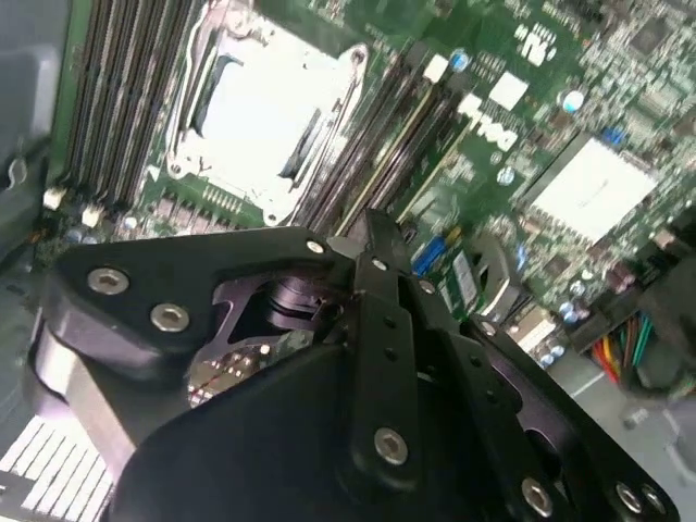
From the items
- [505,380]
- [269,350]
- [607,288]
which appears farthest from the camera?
[269,350]

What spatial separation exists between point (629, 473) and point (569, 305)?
7.09 inches

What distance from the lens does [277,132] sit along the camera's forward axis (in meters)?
0.20

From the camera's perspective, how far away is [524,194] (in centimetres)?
22.1

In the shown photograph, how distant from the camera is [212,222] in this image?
0.790ft

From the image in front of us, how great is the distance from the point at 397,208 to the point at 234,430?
159mm

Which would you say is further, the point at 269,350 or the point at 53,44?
the point at 269,350

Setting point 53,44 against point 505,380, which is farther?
point 53,44

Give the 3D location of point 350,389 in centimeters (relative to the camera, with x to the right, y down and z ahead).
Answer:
(0.1, 2.2, 7.2)

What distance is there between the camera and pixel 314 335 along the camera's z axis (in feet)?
0.36

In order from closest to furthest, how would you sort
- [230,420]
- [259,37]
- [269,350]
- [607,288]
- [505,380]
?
[230,420], [505,380], [259,37], [607,288], [269,350]

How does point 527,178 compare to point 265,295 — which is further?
point 527,178

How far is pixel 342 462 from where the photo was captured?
2.41 inches

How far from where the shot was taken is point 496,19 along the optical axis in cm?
17.7

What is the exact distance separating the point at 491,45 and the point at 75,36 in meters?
0.18

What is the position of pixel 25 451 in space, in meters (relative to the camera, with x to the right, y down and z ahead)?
(-0.152, 0.091, 0.201)

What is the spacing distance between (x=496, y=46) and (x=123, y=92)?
17.2 cm

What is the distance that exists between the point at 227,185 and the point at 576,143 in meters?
0.17

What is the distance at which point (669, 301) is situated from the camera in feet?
0.67

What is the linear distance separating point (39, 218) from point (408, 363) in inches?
10.02

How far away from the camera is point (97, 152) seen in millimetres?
217

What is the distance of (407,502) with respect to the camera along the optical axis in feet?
0.20

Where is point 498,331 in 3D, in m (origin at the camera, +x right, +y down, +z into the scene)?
(0.044, 0.021, 0.123)
